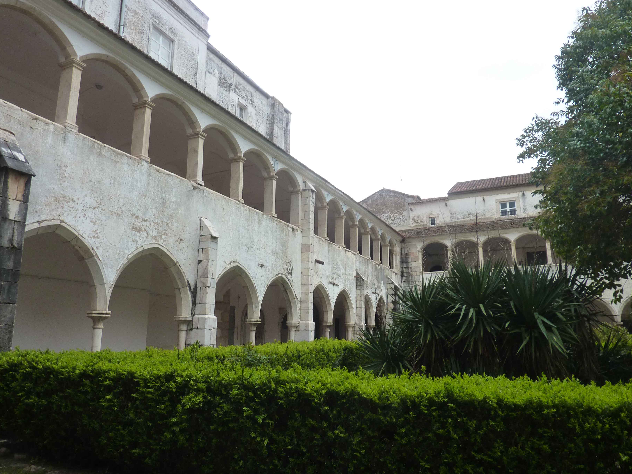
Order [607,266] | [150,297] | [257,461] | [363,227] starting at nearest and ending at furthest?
[257,461] < [607,266] < [150,297] < [363,227]

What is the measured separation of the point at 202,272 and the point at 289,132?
40.9 feet

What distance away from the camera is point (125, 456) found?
465cm

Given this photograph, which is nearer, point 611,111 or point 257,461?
point 257,461

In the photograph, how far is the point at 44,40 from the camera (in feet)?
31.5

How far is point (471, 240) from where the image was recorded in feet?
84.0

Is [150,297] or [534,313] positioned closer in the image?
[534,313]

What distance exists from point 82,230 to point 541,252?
974 inches

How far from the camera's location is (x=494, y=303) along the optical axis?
626 centimetres

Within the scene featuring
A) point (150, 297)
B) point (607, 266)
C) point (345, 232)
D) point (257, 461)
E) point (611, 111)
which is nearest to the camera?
point (257, 461)

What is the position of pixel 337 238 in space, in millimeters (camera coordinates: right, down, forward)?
(833, 51, 18687)

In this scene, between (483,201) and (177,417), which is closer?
(177,417)

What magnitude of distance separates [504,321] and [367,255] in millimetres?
14812

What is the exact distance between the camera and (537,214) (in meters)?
25.8

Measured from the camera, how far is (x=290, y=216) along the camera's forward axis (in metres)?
17.6

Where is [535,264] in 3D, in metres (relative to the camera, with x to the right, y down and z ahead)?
(3.34, 0.42, 7.18)

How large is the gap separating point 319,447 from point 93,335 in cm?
608

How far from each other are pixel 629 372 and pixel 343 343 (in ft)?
17.4

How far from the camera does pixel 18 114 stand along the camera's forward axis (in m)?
7.44

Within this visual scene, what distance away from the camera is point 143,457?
4591 millimetres

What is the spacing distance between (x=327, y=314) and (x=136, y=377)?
12.4 metres

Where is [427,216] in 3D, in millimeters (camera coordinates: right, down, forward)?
(6960, -1310, 29463)

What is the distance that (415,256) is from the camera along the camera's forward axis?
26.4m
